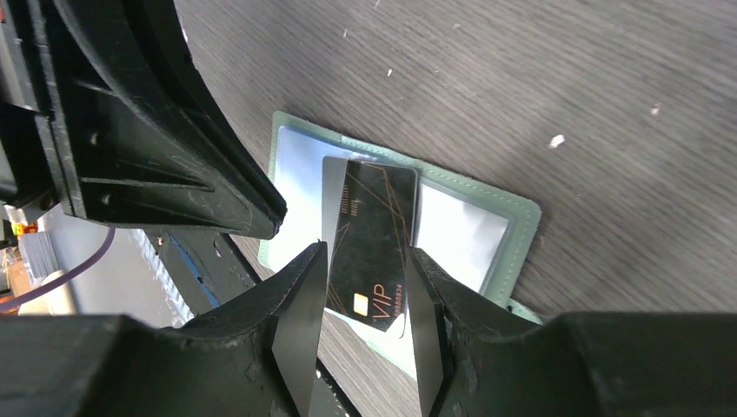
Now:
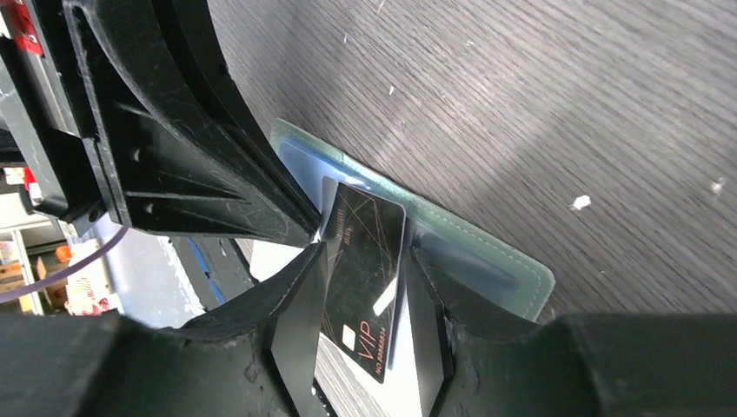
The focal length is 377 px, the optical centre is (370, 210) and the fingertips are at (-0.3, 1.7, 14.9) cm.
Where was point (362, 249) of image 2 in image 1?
[371, 217]
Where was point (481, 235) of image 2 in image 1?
[475, 184]
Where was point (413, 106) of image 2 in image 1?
[410, 83]
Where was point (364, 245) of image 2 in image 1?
[374, 213]
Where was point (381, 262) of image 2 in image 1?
[393, 224]
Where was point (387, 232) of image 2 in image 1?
[399, 195]
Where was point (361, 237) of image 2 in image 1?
[370, 206]
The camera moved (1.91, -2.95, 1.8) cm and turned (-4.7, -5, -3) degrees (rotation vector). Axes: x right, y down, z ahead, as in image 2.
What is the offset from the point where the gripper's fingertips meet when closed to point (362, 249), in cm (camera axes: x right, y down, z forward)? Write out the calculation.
Same point in image 1: (371, 217)
Lens distortion: small
Without the rotation = (371, 217) rotated by (4.7, 5, 3) degrees = (404, 187)
Shift in y = 187 - 249 = -62 px
Pixels from centre = 187 - 210 = -23 px
Depth = (focal length * move down - pixels from centre * move ahead) / shift = (377 * (-2.95) - (-23) * 1.8) / (-62) = (-1112.15 - (-41.4)) / (-62) = -1070.75 / (-62) = 17.3 cm
Right of the camera = (x - centre x) * depth / focal length = (362 - 370) * 17.3 / 377 = -0.4 cm
Down from the camera = (y - centre y) * depth / focal length = (249 - 210) * 17.3 / 377 = 1.8 cm
Offset = (right, down, depth) - fingertips = (-0.4, 1.8, 17.3) - (-0.3, 1.7, 14.9) = (-0.1, 0.1, 2.4) cm
Between the fingers? no
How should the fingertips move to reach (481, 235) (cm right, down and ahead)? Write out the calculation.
Same point in image 1: (475, 184)
Lens distortion: small
Without the rotation = (475, 184) rotated by (4.7, 5, 3) degrees = (515, 158)
Shift in y = 158 - 235 = -77 px
Pixels from centre = 158 - 210 = -52 px
Depth = (focal length * move down - pixels from centre * move ahead) / shift = (377 * (-2.95) - (-52) * 1.8) / (-77) = (-1112.15 - (-93.6)) / (-77) = -1018.55 / (-77) = 13.2 cm
Right of the camera = (x - centre x) * depth / focal length = (481 - 370) * 13.2 / 377 = 3.9 cm
Down from the camera = (y - centre y) * depth / focal length = (235 - 210) * 13.2 / 377 = 0.9 cm
Offset = (right, down, depth) - fingertips = (3.9, 0.9, 13.2) - (-0.3, 1.7, 14.9) = (4.2, -0.8, -1.7) cm
Between the fingers? no
